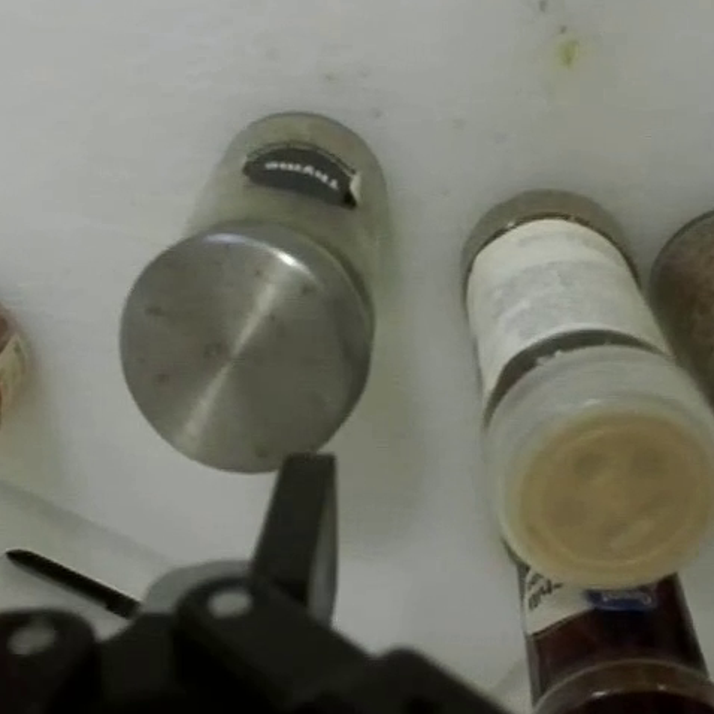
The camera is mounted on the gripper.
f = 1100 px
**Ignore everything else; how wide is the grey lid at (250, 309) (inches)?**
I'd put it at 1.8in.

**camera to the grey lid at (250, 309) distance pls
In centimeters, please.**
About 19.1cm.

